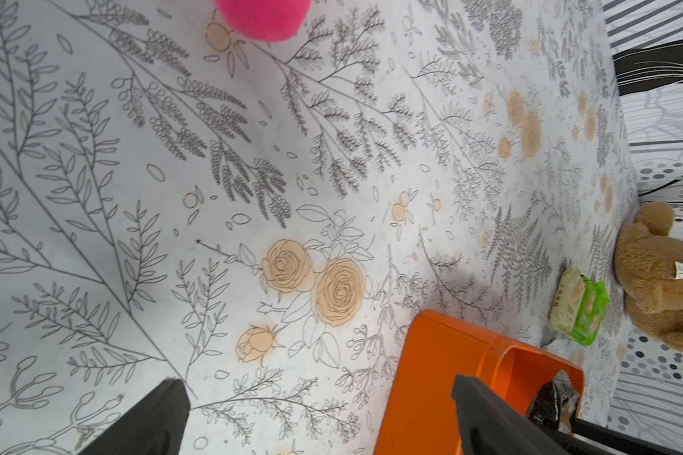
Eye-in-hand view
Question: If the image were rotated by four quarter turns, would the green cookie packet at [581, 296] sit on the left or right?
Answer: Right.

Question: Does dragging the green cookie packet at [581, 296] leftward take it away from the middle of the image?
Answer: No.

